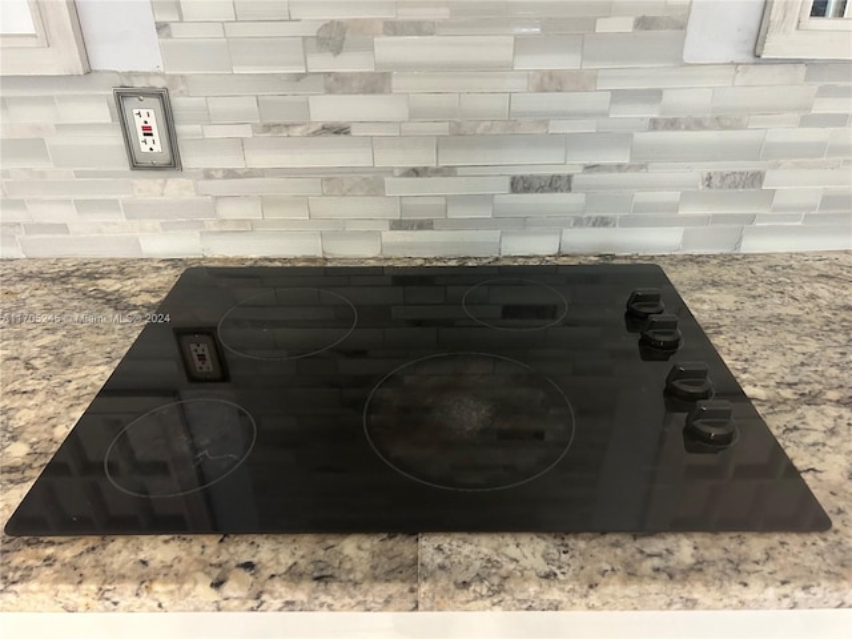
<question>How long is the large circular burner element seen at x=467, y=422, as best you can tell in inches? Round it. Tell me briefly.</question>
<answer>Best guess, 9 inches.</answer>
